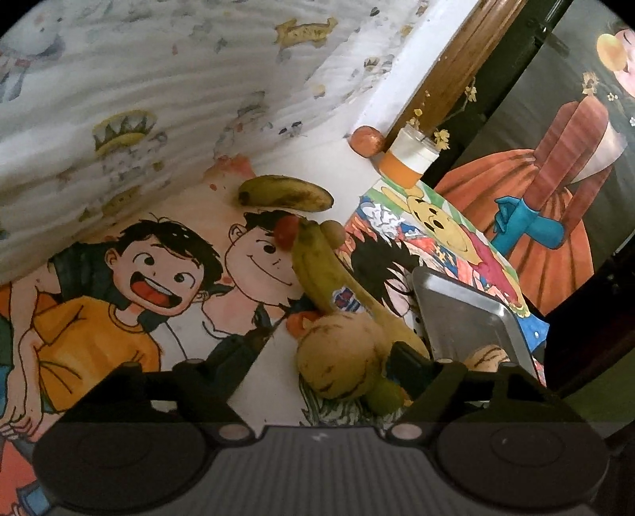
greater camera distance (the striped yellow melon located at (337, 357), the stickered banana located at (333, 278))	stickered banana
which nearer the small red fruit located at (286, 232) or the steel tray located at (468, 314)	small red fruit
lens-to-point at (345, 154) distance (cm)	49
